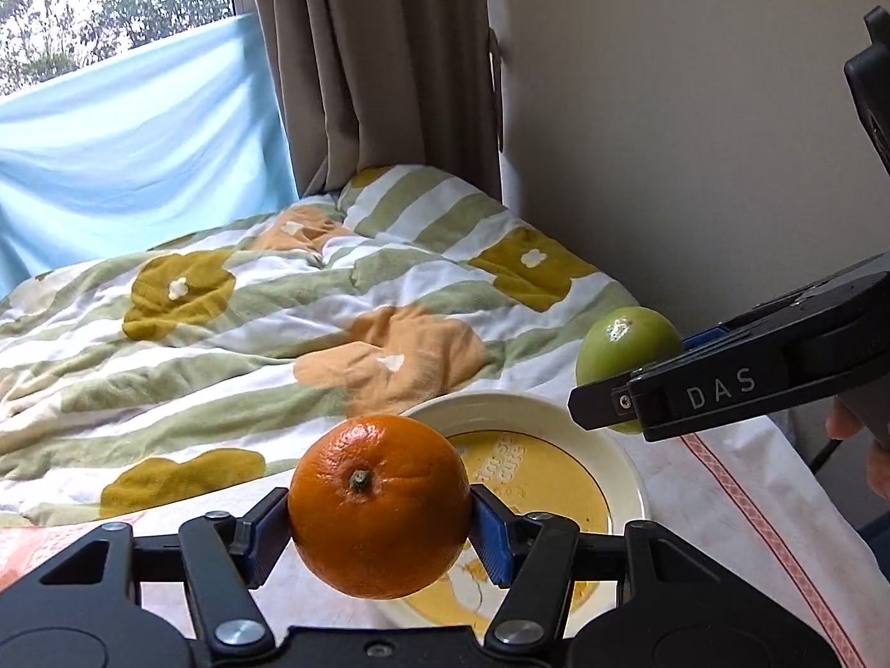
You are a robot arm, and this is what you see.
Prompt: In the photo, does the orange at pixel 378,494 lie right or left of the cream-and-yellow ceramic plate at pixel 522,445?
Response: left

Prompt: Depth from the camera, the cream-and-yellow ceramic plate at pixel 522,445 as reference: is the orange at pixel 378,494 farther or closer?
Response: closer

Prompt: Based on the image, is the orange at pixel 378,494 more than 3 centimetres across?
Response: yes

